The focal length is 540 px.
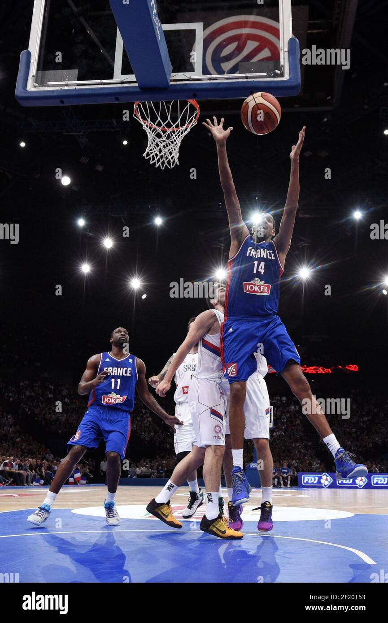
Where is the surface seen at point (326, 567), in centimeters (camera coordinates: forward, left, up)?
(307, -76, -146)

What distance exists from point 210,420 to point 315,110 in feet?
29.9

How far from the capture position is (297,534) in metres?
4.59

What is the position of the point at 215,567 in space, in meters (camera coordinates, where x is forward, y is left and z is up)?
(3.07, -0.12, -1.46)

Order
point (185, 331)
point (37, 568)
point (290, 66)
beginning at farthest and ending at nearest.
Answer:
point (185, 331) > point (290, 66) > point (37, 568)

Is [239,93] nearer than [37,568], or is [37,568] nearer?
[37,568]

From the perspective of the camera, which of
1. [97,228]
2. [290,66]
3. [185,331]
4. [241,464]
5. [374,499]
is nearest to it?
[241,464]

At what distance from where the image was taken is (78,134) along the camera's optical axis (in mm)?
14898

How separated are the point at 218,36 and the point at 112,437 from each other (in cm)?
423

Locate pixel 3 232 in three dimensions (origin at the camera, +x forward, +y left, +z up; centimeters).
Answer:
(1902, 670, 279)

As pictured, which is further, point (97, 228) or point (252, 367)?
point (97, 228)

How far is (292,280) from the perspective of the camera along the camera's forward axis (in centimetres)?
2292

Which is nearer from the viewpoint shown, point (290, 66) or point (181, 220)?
point (290, 66)

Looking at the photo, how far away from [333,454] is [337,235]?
685 inches

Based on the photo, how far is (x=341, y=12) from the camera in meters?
8.30

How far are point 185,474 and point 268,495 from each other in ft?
2.61

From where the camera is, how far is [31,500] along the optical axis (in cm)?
937

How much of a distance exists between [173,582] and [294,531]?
2468 mm

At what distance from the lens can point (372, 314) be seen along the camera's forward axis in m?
26.0

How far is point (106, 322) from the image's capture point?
82.6 ft

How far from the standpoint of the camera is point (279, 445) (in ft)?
77.4

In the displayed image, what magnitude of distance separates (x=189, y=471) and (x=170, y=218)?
14.7 metres

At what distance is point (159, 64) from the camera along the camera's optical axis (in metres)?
4.92
